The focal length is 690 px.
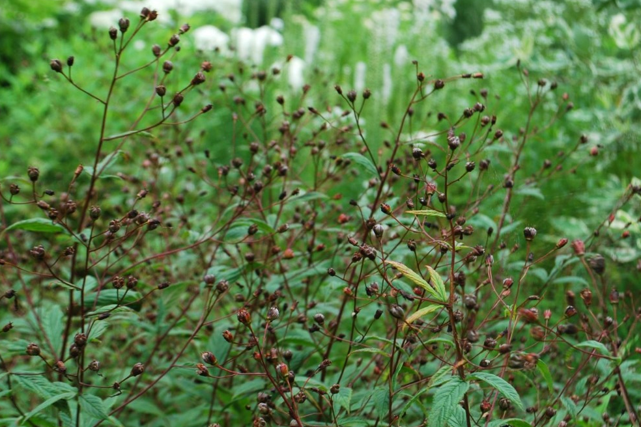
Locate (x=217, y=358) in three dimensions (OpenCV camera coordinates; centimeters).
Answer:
(-21, 30, 145)

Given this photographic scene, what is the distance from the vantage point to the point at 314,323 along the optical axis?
1395 mm

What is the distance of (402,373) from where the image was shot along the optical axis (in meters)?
1.40

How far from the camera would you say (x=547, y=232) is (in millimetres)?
3152

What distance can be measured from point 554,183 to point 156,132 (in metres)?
2.21

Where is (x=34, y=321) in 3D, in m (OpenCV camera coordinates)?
(-0.99, 0.37, 2.40)

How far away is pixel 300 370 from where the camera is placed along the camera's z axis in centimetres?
166

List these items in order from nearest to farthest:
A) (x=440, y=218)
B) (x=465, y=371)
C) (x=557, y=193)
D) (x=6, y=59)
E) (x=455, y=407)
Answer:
(x=455, y=407)
(x=465, y=371)
(x=440, y=218)
(x=557, y=193)
(x=6, y=59)

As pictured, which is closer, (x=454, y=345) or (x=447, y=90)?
(x=454, y=345)

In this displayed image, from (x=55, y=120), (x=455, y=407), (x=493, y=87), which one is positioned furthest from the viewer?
(x=493, y=87)

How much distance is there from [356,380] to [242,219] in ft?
1.40

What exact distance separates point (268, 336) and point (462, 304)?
44 centimetres

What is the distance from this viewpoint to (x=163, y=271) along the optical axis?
2.01m

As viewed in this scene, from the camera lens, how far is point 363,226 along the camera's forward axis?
1575mm

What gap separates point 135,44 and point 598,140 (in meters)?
3.51

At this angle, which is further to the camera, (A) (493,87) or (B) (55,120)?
(A) (493,87)

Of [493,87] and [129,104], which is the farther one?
[493,87]

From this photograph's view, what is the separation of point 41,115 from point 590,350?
3.88 m

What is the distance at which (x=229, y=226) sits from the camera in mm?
1489

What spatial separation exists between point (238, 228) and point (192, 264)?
83cm

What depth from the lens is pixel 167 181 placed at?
2.62 metres

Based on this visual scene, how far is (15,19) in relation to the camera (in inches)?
246

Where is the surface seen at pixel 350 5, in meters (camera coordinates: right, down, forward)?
(0.35, -2.48, 8.18)
